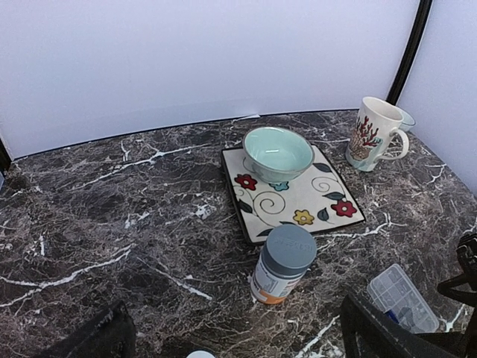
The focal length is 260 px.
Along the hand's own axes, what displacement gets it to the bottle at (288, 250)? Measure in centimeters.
5.1 right / 6.9 down / 12.4 forward
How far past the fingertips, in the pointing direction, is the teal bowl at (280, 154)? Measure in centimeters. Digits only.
36.4
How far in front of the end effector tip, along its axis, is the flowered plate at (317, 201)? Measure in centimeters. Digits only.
30.3
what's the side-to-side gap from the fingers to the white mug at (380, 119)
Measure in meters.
0.269 right
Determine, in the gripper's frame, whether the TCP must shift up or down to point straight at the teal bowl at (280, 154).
down
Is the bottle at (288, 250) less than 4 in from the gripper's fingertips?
nope
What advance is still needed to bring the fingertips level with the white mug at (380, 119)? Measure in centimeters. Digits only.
35.8
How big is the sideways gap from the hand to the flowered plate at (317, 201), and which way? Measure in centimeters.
13.9 right
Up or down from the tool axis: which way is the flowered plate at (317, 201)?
down
